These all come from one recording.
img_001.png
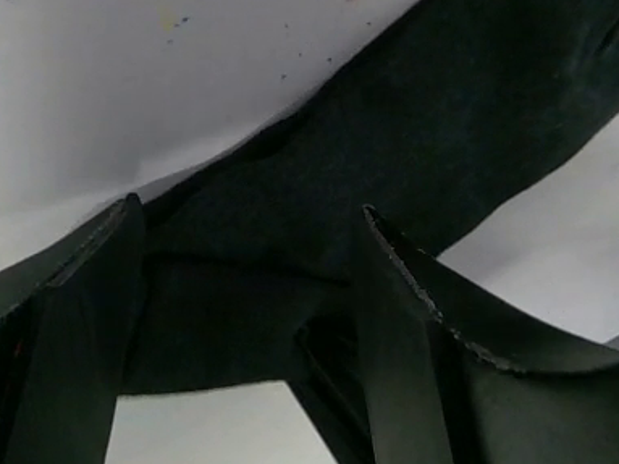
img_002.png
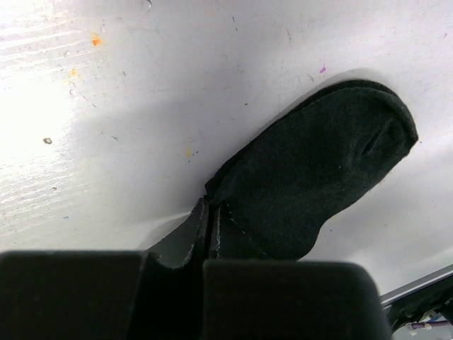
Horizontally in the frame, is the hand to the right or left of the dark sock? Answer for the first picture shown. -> left
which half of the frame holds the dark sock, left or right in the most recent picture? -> right
